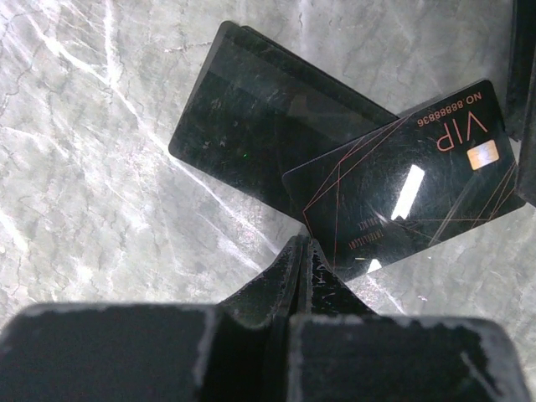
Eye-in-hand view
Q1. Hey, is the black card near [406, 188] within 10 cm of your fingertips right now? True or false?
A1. True

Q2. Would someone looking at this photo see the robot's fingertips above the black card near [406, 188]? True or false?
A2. False

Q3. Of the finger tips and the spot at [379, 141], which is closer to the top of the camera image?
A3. The spot at [379, 141]

